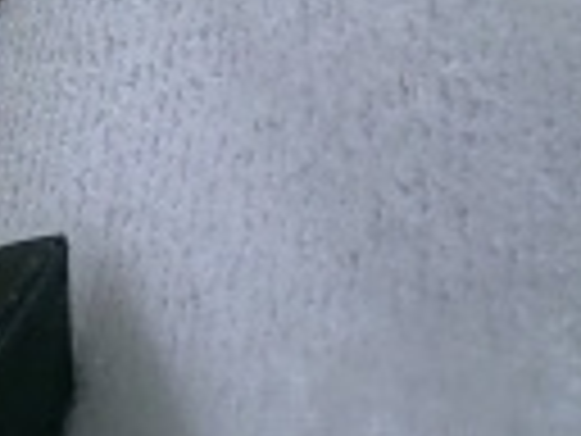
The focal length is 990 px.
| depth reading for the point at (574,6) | 10.0 cm |
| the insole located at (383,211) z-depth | 9.5 cm |
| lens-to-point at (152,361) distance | 9.5 cm |
